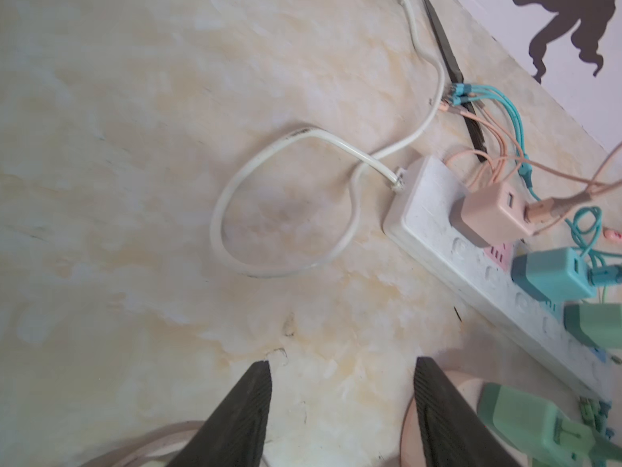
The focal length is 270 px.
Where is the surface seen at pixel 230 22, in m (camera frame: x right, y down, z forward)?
(-0.061, -0.154, 0.212)

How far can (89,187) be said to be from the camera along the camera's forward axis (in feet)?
0.53

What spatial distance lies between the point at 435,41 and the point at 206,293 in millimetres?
364

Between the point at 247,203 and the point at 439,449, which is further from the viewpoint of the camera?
the point at 247,203

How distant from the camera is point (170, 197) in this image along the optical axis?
17.2cm

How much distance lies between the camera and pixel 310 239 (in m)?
0.20

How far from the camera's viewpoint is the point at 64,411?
13.9cm

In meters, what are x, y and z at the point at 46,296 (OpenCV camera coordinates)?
(-0.126, 0.028, 0.145)

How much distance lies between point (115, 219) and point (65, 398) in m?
0.08

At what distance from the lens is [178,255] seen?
0.550 feet

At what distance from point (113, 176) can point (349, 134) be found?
0.17 m

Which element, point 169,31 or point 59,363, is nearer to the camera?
point 59,363

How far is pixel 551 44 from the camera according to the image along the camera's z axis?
15.31 inches

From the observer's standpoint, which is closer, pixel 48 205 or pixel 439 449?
pixel 439 449

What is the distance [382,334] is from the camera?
0.20m

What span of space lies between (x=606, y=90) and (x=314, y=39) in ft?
1.83

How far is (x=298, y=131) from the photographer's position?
0.20 meters
